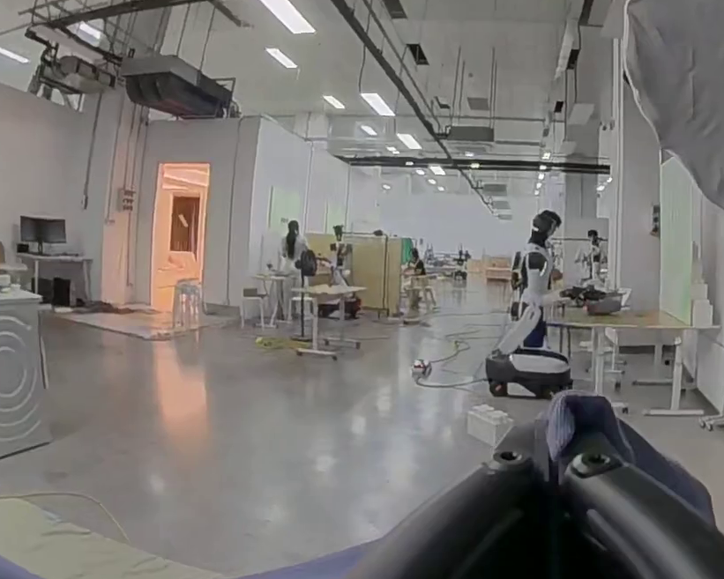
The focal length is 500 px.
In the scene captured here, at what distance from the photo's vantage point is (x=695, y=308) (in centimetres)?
304.7

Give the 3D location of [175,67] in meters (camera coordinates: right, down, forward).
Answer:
(-2.780, -2.821, 6.357)

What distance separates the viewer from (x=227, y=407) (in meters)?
3.902

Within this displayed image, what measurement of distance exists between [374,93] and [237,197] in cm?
252.4

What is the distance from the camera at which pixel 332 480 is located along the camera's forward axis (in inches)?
105.84

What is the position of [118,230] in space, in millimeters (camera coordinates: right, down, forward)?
(-3776, -728, 7280)

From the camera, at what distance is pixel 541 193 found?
6.759m

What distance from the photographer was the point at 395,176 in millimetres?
7260

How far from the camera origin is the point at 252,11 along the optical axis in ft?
22.160

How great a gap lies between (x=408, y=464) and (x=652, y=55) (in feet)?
8.574

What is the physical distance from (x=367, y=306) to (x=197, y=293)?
7.888 ft

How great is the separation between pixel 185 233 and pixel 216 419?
4584 millimetres

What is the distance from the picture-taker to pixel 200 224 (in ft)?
24.475

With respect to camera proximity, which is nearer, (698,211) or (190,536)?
(190,536)

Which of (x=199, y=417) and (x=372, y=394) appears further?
(x=372, y=394)

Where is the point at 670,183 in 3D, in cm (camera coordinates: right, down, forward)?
(261.8, -88.9, 364.1)

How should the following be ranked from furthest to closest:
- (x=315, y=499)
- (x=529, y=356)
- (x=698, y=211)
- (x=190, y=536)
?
(x=529, y=356)
(x=698, y=211)
(x=315, y=499)
(x=190, y=536)

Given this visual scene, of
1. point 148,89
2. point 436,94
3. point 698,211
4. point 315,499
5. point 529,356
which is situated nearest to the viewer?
point 315,499

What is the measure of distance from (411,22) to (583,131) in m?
3.185

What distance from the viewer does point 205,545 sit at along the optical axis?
2.013 m

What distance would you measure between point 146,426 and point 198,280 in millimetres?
4254

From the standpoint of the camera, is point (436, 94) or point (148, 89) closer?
point (148, 89)

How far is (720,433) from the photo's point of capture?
2.687 m
